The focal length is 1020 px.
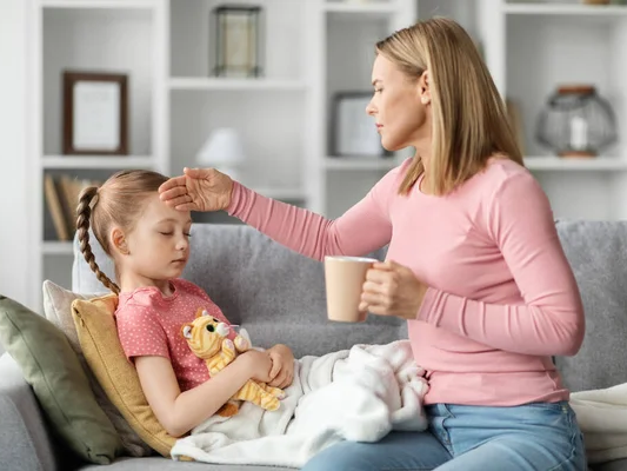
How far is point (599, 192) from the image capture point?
4.68 metres

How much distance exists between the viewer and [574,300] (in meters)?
1.62

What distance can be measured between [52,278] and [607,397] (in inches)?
109

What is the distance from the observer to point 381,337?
2.40 m

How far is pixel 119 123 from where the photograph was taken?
416 centimetres

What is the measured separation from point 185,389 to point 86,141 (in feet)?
7.67

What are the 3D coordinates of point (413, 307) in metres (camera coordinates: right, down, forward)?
(0.16, 0.11, 1.60)

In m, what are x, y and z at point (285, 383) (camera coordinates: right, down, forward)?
(-0.06, 0.30, 2.04)

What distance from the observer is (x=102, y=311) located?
2.02 metres

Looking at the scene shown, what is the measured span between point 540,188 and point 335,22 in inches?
114

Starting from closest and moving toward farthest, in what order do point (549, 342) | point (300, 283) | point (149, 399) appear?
point (549, 342), point (149, 399), point (300, 283)

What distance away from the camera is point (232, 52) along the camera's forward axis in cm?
430

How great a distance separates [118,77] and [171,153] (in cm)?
41

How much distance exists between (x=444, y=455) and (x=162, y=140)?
256cm

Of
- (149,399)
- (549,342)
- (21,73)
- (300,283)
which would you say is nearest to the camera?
(549,342)

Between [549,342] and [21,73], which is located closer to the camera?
[549,342]

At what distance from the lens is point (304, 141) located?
174 inches

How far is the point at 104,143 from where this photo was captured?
4148 mm

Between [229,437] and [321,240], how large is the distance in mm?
434

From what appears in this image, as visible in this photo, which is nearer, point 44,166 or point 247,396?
point 247,396

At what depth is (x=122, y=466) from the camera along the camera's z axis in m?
1.90

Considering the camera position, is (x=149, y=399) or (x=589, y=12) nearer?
(x=149, y=399)

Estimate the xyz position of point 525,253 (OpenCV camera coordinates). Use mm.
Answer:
(339, 29, 1629)
